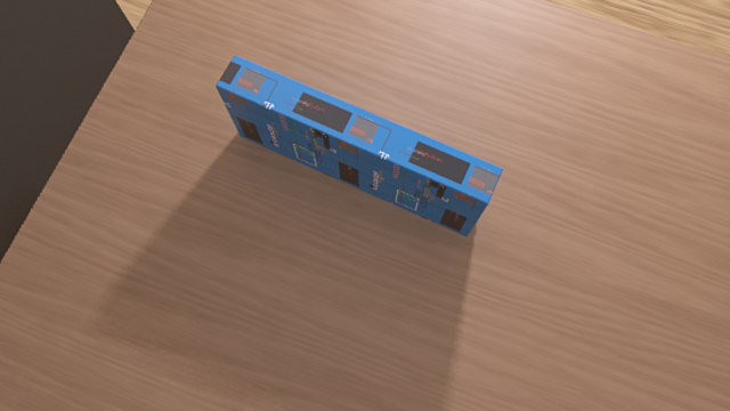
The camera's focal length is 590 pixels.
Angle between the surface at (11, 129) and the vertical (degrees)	0
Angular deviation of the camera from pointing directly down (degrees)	18
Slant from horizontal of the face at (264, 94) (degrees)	0
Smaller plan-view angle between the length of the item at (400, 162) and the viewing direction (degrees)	65
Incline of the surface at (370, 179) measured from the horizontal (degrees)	90
